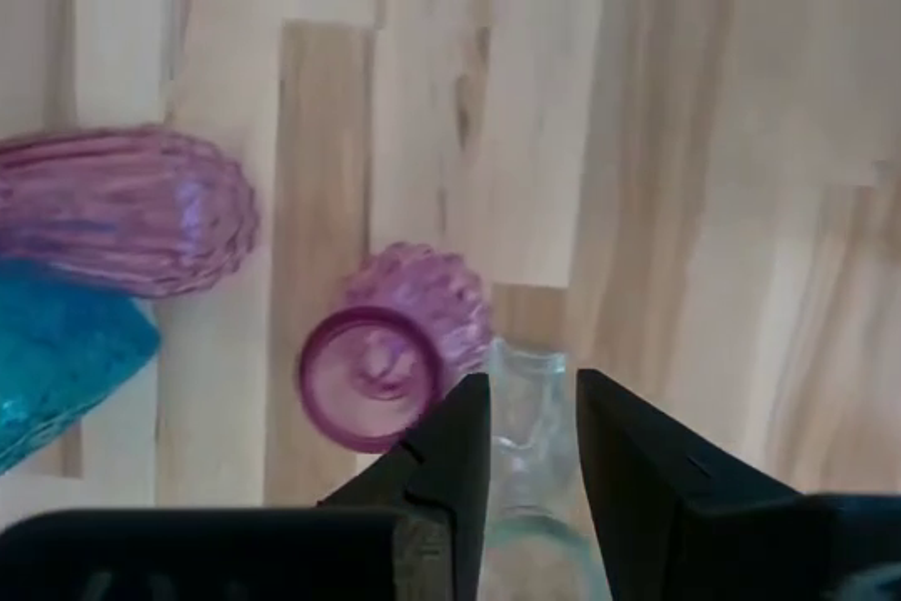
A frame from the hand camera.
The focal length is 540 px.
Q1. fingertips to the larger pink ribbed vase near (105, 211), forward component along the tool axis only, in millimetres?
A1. about 83 millimetres

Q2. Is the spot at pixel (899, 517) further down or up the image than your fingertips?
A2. down

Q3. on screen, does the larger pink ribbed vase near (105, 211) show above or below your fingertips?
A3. above

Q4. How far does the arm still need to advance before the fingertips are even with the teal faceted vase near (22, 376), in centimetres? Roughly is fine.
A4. about 5 centimetres

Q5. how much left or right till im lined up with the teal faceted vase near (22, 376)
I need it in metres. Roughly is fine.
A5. 0.15 metres to the left

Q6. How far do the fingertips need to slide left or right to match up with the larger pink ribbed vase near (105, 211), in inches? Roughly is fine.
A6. 5 inches to the left

